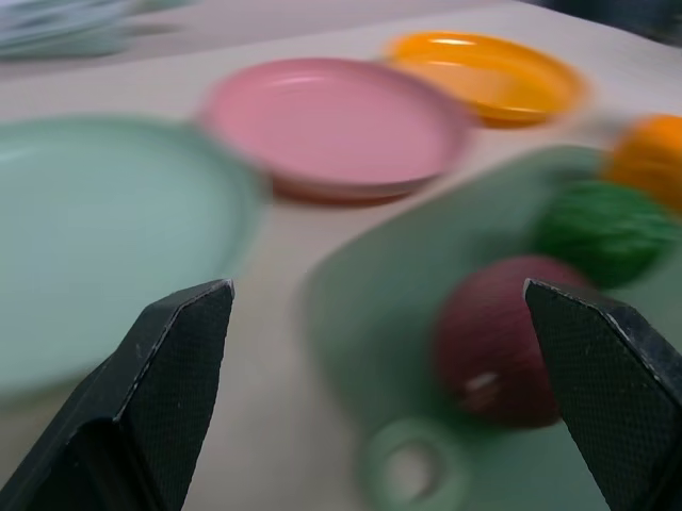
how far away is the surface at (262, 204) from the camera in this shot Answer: About 24.4 centimeters
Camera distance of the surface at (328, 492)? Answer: About 13.8 centimeters
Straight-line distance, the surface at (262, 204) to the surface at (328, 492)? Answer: About 15.7 centimeters
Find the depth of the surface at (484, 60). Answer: About 47.1 centimeters
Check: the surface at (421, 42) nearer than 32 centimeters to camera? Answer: No
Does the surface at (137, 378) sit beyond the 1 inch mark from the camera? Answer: Yes
